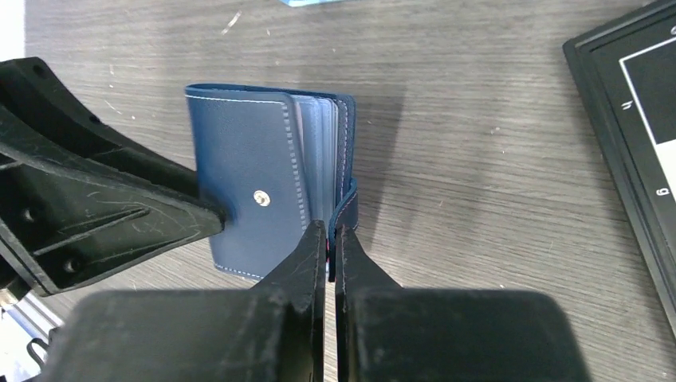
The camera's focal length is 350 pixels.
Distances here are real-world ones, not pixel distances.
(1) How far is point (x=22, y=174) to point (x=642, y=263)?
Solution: 27.3 cm
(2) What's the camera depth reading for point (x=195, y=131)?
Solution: 16.5 cm
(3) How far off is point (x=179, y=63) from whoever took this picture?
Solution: 30.7 cm
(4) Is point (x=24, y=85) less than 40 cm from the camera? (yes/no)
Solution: Yes
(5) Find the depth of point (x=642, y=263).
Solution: 14.9 cm
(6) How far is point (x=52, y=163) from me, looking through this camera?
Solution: 14.2 cm
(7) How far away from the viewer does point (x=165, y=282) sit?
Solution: 33.6 cm
